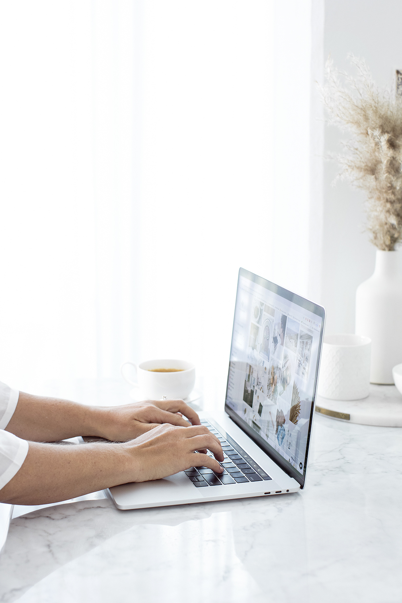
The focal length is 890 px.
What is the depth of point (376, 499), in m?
1.144
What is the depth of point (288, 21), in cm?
197.6
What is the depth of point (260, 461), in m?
1.212
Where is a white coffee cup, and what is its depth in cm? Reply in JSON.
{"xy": [163, 379], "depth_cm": 142.9}
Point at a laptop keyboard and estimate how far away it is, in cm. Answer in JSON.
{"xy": [229, 464], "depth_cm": 120.8}
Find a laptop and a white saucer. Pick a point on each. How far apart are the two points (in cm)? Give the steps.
Laptop: pixel (254, 404), depth: about 129.6 cm
White saucer: pixel (187, 400), depth: about 146.2 cm
Gap in the image plane: about 10.1 cm
Depth gap = 146.2 - 129.6 = 16.6 cm
Distance = sqrt(gap in the image plane^2 + depth gap^2) = sqrt(10.1^2 + 16.6^2) = 19.4 cm
